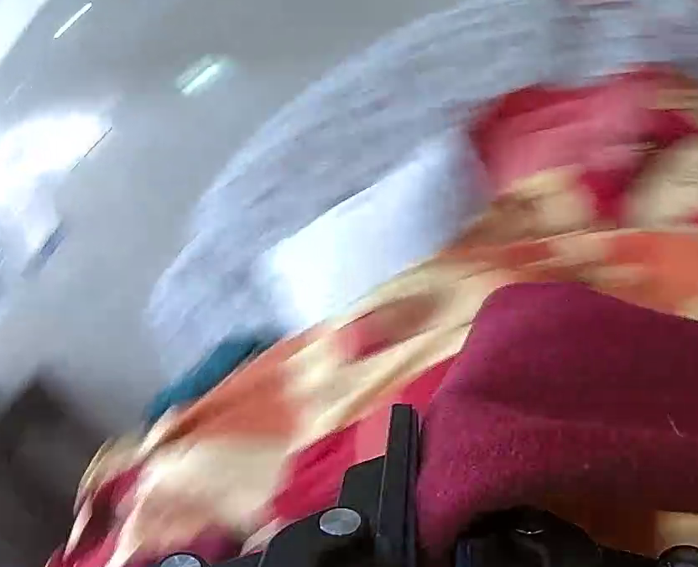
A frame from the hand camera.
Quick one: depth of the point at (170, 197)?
52.8 in

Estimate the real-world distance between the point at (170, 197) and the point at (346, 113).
26.0 in

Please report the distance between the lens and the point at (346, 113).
35.4 in

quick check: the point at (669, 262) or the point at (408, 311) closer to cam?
the point at (669, 262)

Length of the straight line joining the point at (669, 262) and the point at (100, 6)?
57.2 in

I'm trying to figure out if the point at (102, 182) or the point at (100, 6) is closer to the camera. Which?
the point at (100, 6)

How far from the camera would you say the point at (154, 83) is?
48.0 in

